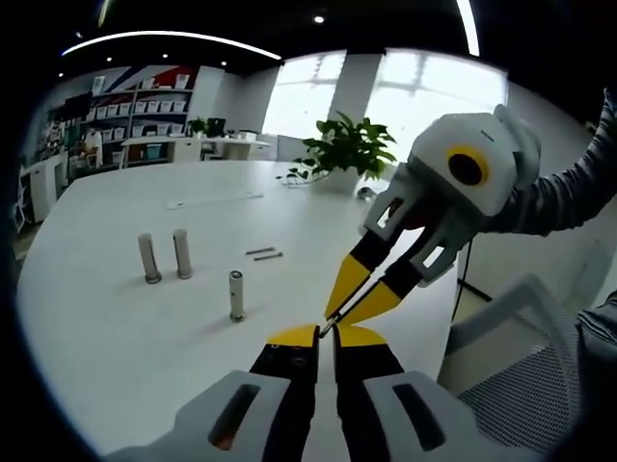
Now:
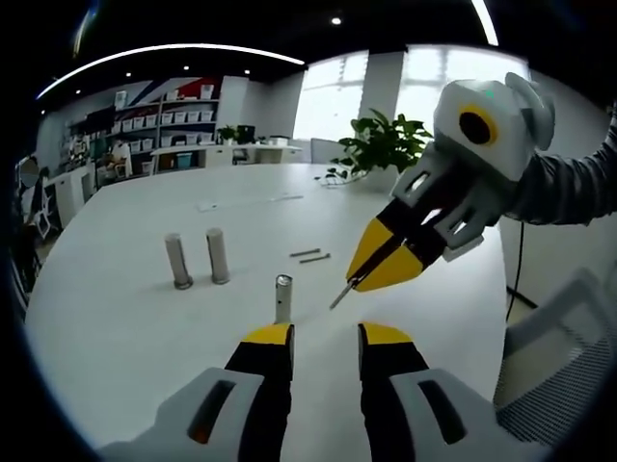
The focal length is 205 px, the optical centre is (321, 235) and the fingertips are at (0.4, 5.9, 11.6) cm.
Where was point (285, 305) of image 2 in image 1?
[238, 297]
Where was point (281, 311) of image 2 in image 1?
[235, 302]
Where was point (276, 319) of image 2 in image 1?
[231, 310]
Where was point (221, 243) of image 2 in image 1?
[185, 242]
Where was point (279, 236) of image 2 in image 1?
[239, 235]
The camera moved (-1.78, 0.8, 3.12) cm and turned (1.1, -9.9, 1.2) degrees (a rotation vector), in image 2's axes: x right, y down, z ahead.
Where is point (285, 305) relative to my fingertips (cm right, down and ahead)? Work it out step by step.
Same point in image 1: (238, 297)
Lens distortion: small
With the camera's turn undone = (238, 297) rotated by (-1.1, 9.9, -1.2) degrees = (278, 299)
Shift in x = 278 − 285 = -7 px, too small to triangulate
Depth ≈ 16.3 cm
Right of the camera ≈ -3.0 cm
Down from the camera ≈ 5.9 cm
Offset = (right, down, depth) − fingertips = (-3.0, 5.9, 16.3) − (0.4, 5.9, 11.6) = (-3.4, 0.0, 4.7) cm
Would closing now pinch that exact spot? no
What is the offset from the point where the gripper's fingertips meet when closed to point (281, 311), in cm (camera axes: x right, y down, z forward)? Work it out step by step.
Same point in image 1: (235, 302)
Lens distortion: small
With the camera's turn undone = (235, 302) rotated by (-1.1, 9.9, -1.2) degrees = (275, 304)
Shift in y = 304 − 311 = -7 px, too small to triangulate
Depth ≈ 16.6 cm
Right of the camera ≈ -3.4 cm
Down from the camera ≈ 6.6 cm
Offset = (right, down, depth) − fingertips = (-3.4, 6.6, 16.6) − (0.4, 5.9, 11.6) = (-3.8, 0.7, 5.0) cm
Would closing now pinch that exact spot? no
